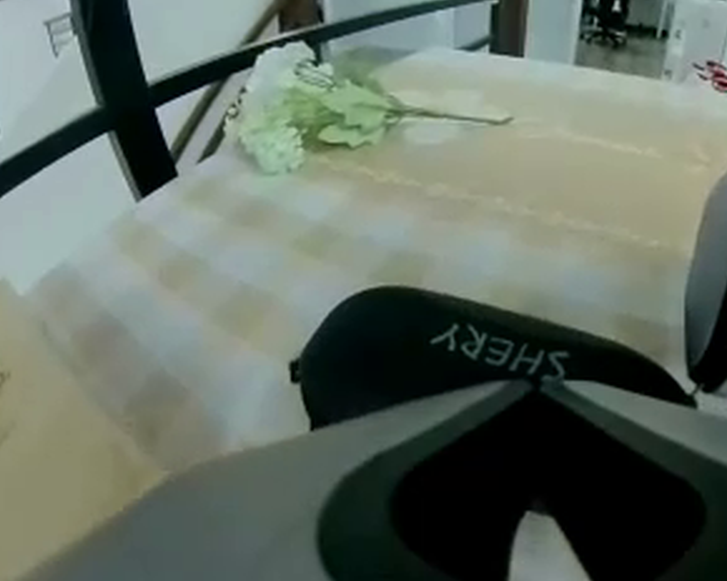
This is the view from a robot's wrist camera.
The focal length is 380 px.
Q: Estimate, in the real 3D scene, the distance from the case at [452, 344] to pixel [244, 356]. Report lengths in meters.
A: Approximately 0.132m
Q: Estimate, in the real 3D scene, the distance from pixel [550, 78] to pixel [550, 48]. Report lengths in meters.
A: Approximately 3.230m
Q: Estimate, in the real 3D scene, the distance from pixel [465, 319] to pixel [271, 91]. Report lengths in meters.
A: Approximately 0.287m
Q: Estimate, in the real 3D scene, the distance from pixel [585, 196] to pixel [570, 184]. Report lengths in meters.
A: Approximately 0.021m
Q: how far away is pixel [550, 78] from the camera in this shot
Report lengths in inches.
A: Approximately 18.2in
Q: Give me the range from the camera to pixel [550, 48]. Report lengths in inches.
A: Approximately 106.6in
